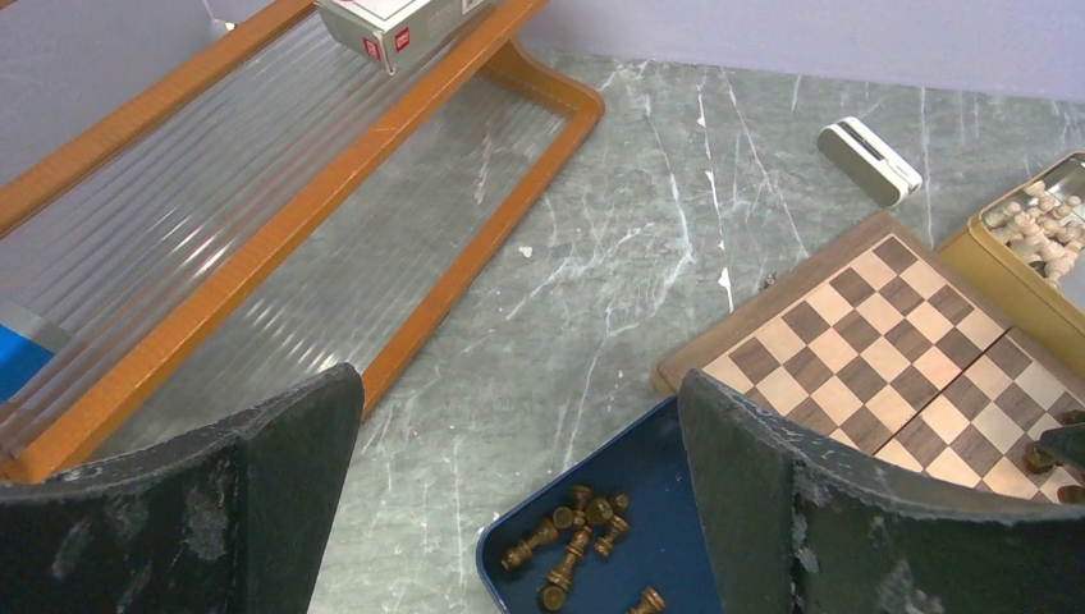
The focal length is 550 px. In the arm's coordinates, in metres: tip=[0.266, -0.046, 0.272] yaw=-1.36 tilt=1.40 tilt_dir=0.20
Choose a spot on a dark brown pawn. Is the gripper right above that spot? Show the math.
Dark brown pawn: at (544, 536)
Spot straight below the gripper: (494, 522)
Gap right in the picture ≈ 0.032 m
Gap up in the picture ≈ -0.011 m
Picture right, in the arm's axes = (cos(yaw), sin(yaw)) = (cos(-1.36), sin(-1.36)) = (0.209, -0.978)
Picture up, in the arm's axes = (-sin(yaw), cos(yaw)) = (0.978, 0.209)
Move = gap right × picture right + gap up × picture up = 0.032 × (0.209, -0.978) + (-0.011) × (0.978, 0.209) = (-0.004, -0.034) m
New position = tip + move = (0.266, -0.046) + (-0.004, -0.034) = (0.262, -0.080) m
Distance to move = √((-0.004)² + (-0.034)²) = 0.034 m
Lined up (within 0.02 m)? 0.034 ≥ 0.02, so no
